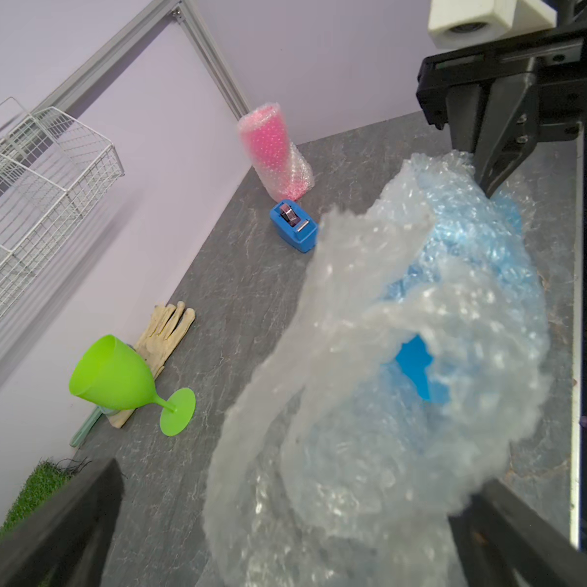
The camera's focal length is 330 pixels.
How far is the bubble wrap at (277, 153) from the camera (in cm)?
66.7
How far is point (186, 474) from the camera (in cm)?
47.0
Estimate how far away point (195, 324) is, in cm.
65.3
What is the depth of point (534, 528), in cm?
6.7
